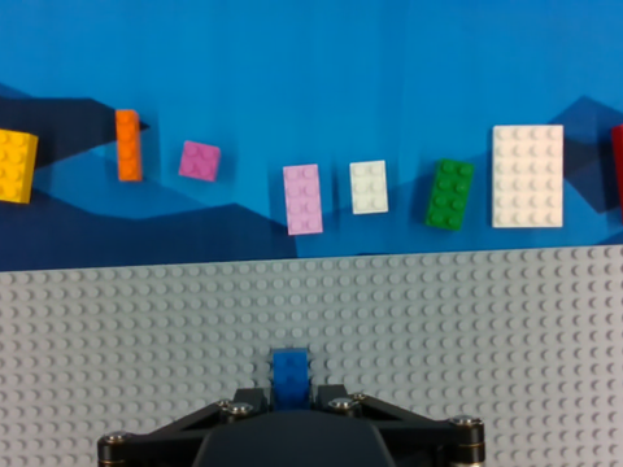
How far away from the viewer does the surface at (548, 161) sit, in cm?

28 centimeters

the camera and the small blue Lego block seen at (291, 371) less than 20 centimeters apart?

no

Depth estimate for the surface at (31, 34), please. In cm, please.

28 centimeters

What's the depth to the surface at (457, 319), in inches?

11 inches

